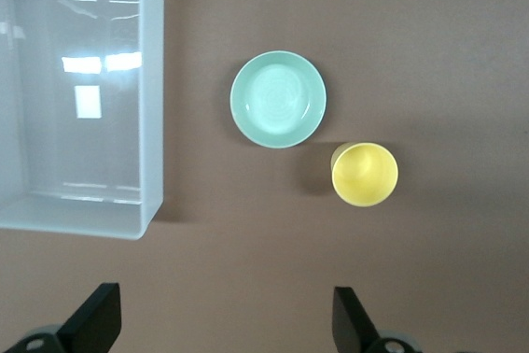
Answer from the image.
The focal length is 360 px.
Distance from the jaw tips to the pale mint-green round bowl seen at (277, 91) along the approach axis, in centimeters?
34.3
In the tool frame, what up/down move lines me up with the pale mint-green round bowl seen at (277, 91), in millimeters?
up: 139
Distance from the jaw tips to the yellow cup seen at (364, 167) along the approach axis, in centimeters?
34.0
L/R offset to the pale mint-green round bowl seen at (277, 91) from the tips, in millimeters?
right: 47
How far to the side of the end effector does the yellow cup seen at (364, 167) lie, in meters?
right: 0.167
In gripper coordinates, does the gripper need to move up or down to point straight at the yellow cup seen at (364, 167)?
up
